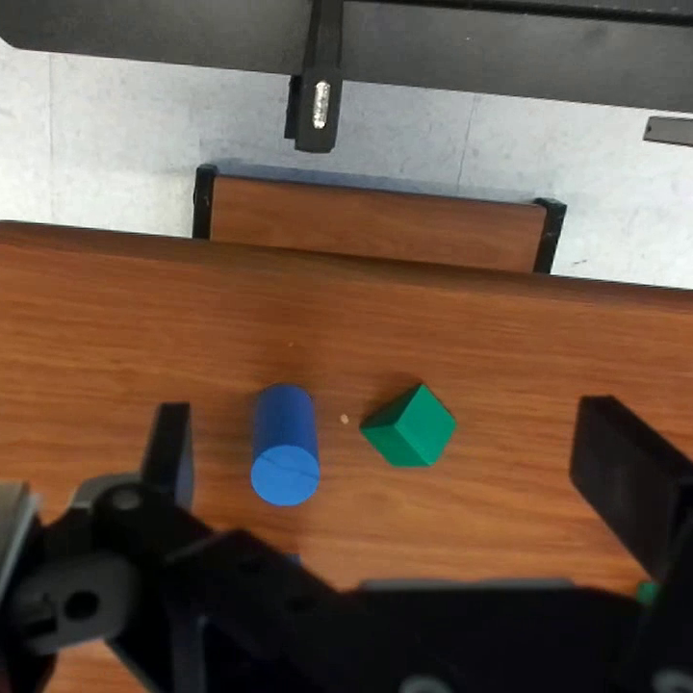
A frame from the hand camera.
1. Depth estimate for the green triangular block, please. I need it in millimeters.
Looks like 334mm.
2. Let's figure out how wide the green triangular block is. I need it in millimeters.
Best guess: 39mm.
